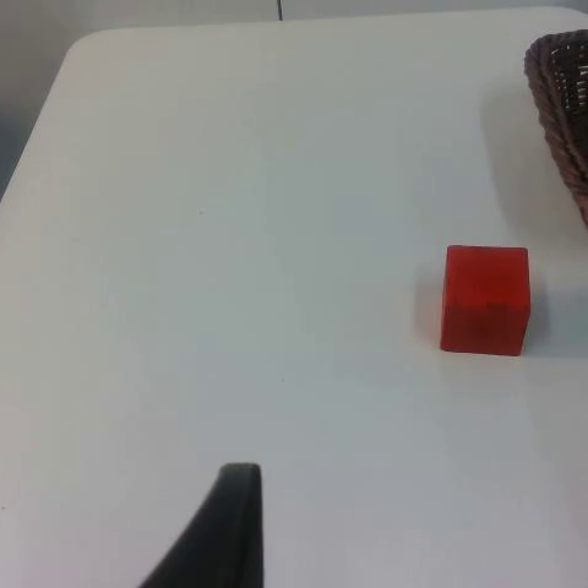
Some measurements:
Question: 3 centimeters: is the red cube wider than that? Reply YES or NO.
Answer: YES

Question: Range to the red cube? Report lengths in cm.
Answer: 44.1 centimeters

